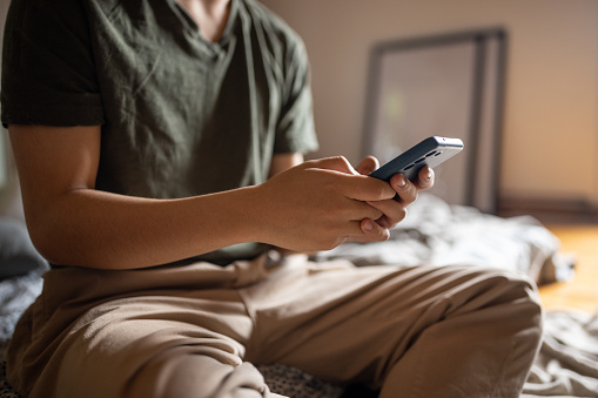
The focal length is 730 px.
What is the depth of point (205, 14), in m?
1.210
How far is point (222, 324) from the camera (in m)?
1.018
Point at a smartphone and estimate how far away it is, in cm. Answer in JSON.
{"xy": [420, 157], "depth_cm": 92.2}
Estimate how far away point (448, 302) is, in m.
1.064
